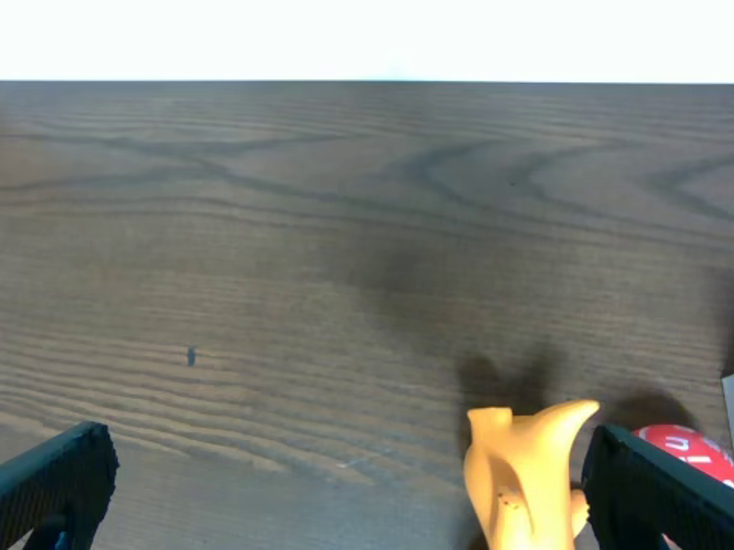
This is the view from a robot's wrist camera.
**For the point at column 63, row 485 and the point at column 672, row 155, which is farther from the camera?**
the point at column 672, row 155

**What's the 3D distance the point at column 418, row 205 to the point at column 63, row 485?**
around 36.1 centimetres

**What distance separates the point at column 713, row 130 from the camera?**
around 41.6 centimetres

